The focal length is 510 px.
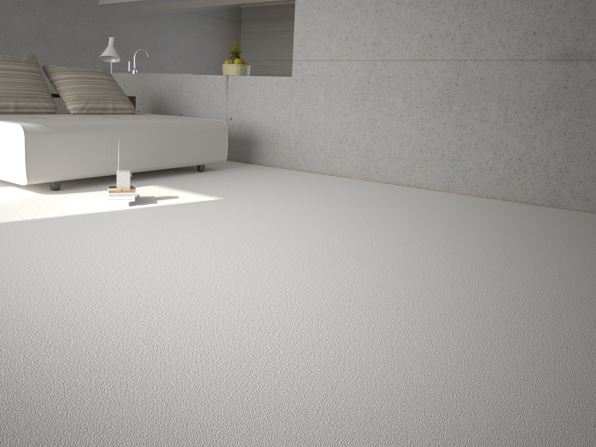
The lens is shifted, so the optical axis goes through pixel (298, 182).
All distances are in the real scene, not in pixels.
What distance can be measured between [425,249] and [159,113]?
4.93 metres

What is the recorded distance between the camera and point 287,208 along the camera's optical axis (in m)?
3.73

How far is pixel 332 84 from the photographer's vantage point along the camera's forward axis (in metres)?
5.32

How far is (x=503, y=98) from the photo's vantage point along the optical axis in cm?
437

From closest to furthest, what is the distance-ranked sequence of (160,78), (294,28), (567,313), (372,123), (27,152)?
1. (567,313)
2. (27,152)
3. (372,123)
4. (294,28)
5. (160,78)

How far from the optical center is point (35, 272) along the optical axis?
2.24m

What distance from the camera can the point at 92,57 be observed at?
8.35 metres

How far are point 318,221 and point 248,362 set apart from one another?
1.87 metres

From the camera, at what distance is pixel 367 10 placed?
5.00 meters

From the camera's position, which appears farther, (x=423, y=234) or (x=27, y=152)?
(x=27, y=152)

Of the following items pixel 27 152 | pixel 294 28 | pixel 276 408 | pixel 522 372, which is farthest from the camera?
pixel 294 28

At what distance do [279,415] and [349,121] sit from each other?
4152 mm

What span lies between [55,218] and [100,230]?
1.41ft

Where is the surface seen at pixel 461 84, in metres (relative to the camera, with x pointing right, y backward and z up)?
(1.45, -4.56, 0.87)

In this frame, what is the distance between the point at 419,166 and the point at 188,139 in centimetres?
222

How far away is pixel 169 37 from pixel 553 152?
7422 mm

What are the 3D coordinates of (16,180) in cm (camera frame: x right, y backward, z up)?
(-205, -376, 1)

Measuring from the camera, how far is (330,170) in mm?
5441

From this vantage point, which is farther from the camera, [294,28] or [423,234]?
[294,28]

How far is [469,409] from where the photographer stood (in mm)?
1382

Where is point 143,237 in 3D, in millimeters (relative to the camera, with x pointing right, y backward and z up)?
(-852, -2838, -306)

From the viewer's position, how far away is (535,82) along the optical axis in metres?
4.22

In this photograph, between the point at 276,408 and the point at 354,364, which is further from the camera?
the point at 354,364
